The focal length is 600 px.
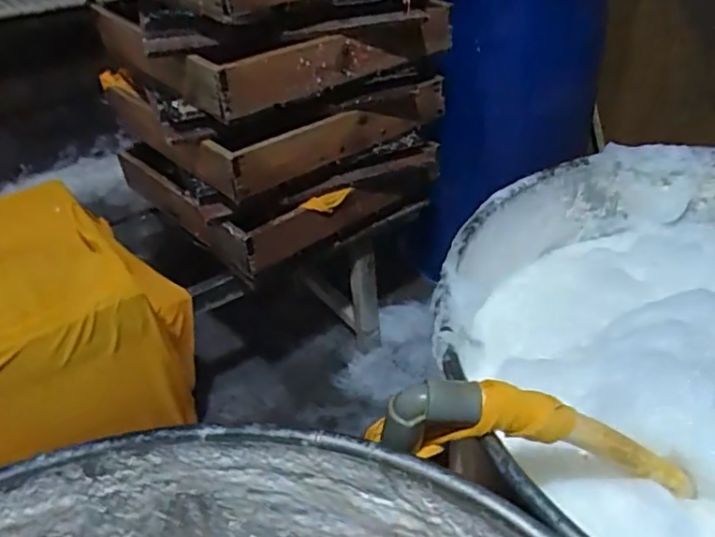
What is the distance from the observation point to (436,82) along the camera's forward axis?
52.04 inches

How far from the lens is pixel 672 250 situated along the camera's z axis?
0.901 metres

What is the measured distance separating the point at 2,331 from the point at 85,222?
0.277m

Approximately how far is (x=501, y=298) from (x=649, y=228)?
315mm

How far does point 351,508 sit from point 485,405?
16.9 centimetres

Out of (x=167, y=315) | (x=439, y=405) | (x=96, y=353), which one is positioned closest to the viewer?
(x=439, y=405)

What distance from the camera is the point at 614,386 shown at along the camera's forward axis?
657mm

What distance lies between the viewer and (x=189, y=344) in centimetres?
133.5

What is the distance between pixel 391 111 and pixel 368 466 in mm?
896

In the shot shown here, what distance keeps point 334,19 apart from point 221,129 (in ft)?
0.924

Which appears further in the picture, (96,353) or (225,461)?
(96,353)

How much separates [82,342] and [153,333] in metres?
0.123

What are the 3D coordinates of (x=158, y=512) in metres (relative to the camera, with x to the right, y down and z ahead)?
(-0.195, 0.242, 0.605)

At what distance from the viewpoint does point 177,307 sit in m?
1.298

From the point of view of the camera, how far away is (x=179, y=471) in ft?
1.879

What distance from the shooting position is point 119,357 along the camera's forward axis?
1151 millimetres

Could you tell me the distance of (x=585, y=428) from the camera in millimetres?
546

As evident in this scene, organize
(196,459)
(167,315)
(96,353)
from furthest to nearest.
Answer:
1. (167,315)
2. (96,353)
3. (196,459)

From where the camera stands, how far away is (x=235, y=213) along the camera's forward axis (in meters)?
1.206

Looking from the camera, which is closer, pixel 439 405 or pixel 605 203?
pixel 439 405

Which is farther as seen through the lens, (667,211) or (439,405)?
(667,211)

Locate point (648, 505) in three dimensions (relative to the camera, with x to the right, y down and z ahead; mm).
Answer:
(290, 237, 570)

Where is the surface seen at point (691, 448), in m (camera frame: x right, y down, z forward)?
(0.346, 0.187, 0.591)
